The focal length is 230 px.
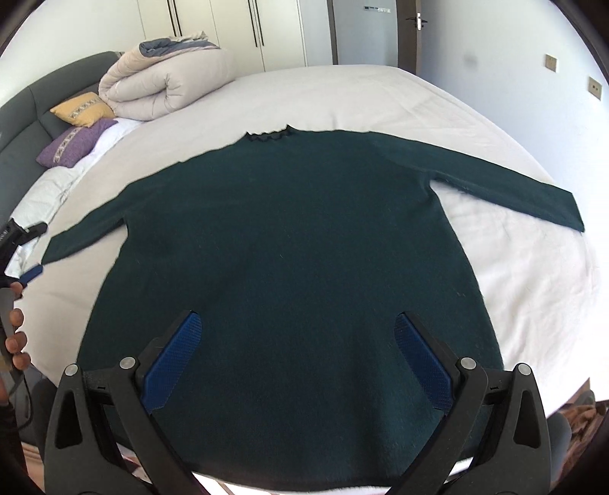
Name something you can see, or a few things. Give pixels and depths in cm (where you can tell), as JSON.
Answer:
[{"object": "rolled duvet", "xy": [164, 88], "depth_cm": 84.7}, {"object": "pillows", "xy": [76, 145]}, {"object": "dark green sweater", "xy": [282, 244], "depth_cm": 27.4}, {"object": "bed", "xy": [343, 91]}]

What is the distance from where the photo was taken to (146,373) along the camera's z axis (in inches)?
2.38

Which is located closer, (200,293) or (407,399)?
(407,399)

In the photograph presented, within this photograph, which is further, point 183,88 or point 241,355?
point 183,88

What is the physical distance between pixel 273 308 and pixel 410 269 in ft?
0.481

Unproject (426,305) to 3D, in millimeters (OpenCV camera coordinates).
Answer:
(125, 55, 197)

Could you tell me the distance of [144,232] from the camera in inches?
12.35

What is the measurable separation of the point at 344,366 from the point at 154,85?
135.0 cm

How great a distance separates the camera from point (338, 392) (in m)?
0.159

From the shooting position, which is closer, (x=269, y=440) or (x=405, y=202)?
(x=269, y=440)

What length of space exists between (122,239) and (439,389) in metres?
0.437

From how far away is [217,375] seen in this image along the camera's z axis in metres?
0.178

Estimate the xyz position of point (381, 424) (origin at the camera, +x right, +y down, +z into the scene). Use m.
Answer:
(0.066, 0.138, 0.135)

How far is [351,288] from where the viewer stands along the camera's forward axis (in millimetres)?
222

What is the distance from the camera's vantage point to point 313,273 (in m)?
0.241

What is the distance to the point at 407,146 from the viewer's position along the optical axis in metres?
0.375

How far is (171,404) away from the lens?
0.158 m

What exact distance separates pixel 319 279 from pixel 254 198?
16.7 cm
